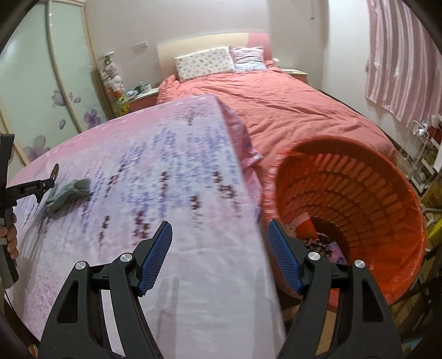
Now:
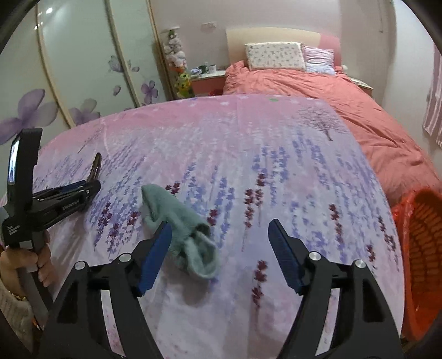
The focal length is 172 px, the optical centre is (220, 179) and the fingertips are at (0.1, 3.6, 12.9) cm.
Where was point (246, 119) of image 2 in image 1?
[131, 129]
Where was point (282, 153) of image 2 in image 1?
[143, 146]
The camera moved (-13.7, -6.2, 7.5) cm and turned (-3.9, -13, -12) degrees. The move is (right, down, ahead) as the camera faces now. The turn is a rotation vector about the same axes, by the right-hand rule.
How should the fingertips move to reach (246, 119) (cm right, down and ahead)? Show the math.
Match in image 1: (131, 129)
Lens distortion: too large to triangulate
Depth by eye ≈ 28.6 cm
Right of the camera ≈ 4.5 cm
Down from the camera ≈ -10.7 cm
From the fingertips = (right, down, depth) - fingertips = (4.5, -10.7, 28.6) - (0.1, 3.6, 12.9) = (4.4, -14.3, 15.7) cm
Between the fingers? no
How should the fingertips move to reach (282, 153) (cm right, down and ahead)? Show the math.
Match in image 1: (143, 146)
Lens distortion: too large to triangulate
Depth by eye ≈ 21.6 cm
Right of the camera ≈ 8.2 cm
Down from the camera ≈ -3.6 cm
From the fingertips = (right, down, depth) - fingertips = (8.2, -3.6, 21.6) - (0.1, 3.6, 12.9) = (8.1, -7.2, 8.7) cm
Between the fingers? no
